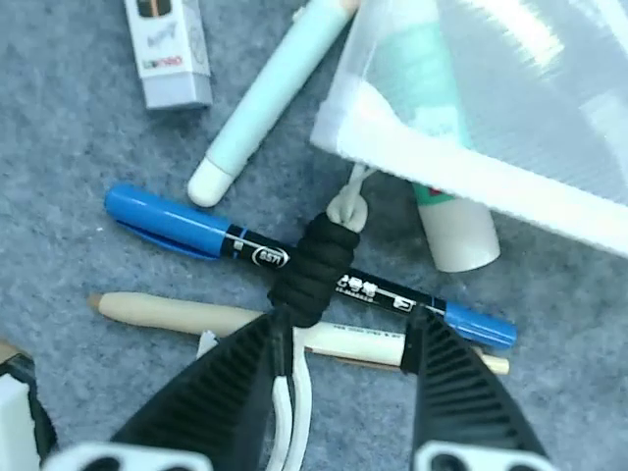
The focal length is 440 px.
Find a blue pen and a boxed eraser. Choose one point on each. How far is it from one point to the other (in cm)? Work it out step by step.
Blue pen: at (192, 233), depth: about 14.0 cm
Boxed eraser: at (167, 26), depth: about 12.1 cm
Gap in the image plane: about 5.6 cm
Depth gap = 14.0 - 12.1 = 1.9 cm
Total distance = sqrt(gap in the image plane^2 + depth gap^2) = sqrt(5.6^2 + 1.9^2) = 5.9 cm
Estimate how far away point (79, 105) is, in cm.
14.3
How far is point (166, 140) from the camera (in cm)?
14.3
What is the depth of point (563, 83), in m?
0.132
